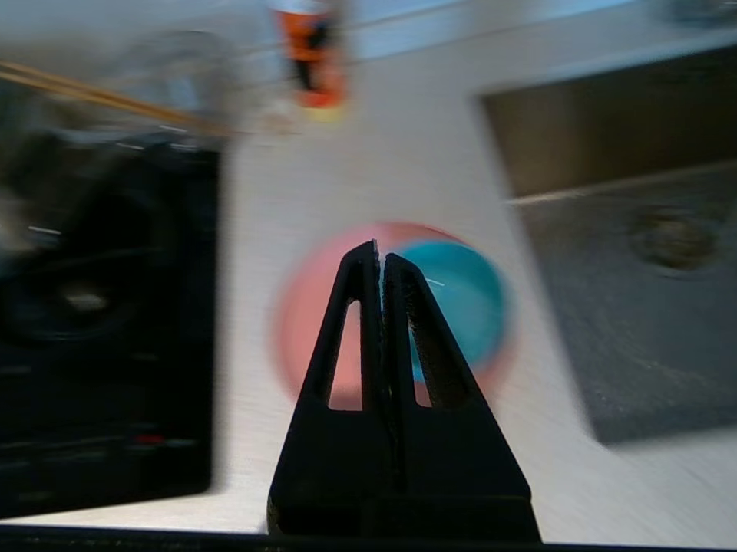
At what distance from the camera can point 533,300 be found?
1.445 feet

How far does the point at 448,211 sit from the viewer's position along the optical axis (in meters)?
0.498

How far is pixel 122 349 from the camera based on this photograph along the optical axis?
0.458 meters

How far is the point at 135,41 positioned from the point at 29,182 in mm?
216

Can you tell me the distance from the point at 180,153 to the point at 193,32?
0.145m

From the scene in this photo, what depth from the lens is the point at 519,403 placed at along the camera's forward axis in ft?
1.305

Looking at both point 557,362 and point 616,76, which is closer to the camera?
point 557,362

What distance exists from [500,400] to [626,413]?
0.295ft

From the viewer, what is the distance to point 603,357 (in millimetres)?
412

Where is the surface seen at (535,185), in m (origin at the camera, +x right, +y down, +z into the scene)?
(0.164, -0.089, 0.508)

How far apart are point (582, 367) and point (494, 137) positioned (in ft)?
0.853

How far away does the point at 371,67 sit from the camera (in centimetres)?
62.5

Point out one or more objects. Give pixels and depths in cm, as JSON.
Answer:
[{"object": "plate", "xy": [311, 307], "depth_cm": 45.4}]

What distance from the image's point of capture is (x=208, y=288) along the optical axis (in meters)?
0.482

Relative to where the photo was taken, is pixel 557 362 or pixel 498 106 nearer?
pixel 557 362

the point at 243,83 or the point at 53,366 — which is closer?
the point at 53,366

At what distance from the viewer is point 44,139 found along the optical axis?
521 mm

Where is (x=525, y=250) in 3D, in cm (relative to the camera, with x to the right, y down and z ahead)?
(14.2, -2.3, 46.8)
